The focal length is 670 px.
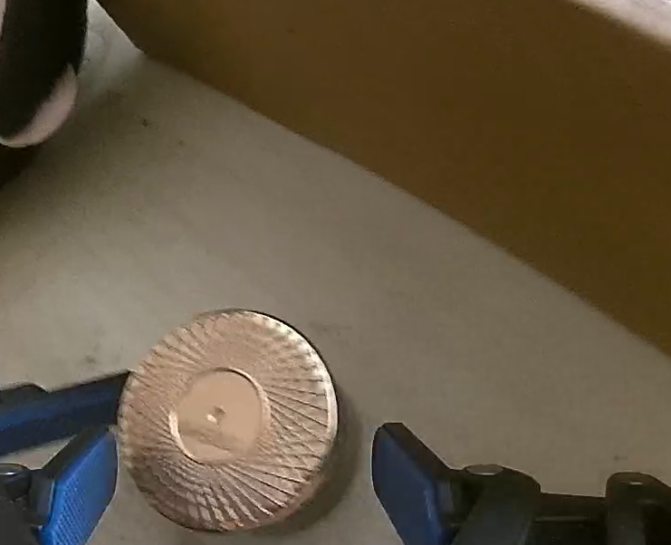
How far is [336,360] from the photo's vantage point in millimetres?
202

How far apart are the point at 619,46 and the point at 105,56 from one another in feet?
0.79

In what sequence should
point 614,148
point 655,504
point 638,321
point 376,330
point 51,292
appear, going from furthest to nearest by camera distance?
point 51,292 → point 376,330 → point 638,321 → point 614,148 → point 655,504

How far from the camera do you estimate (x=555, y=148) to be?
0.454 ft

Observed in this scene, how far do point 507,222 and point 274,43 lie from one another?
0.08m

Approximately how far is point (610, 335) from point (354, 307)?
0.260 ft

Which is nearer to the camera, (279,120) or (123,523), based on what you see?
(123,523)

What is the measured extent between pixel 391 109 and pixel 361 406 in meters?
0.09

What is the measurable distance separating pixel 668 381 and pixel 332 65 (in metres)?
0.13

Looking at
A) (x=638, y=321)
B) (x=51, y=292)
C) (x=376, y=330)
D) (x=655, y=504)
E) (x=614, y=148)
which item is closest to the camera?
(x=655, y=504)

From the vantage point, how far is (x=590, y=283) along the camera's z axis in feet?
0.59

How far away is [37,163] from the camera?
26.3 centimetres

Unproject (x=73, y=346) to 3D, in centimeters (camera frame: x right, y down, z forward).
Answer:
(-9.3, 2.7, 22.4)

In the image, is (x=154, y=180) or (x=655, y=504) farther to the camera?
(x=154, y=180)

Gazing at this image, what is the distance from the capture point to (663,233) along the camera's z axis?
0.13m

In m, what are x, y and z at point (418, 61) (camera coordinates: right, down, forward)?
(0.020, -0.048, 0.147)

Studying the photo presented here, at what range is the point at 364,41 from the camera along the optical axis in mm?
155

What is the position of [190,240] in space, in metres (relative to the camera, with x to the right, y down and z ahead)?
(-0.050, -0.011, 0.229)

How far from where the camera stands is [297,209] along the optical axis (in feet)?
0.74

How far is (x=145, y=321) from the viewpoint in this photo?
0.727 ft

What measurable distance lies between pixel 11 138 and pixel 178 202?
66mm

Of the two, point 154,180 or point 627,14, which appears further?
point 154,180

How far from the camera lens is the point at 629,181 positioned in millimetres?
128
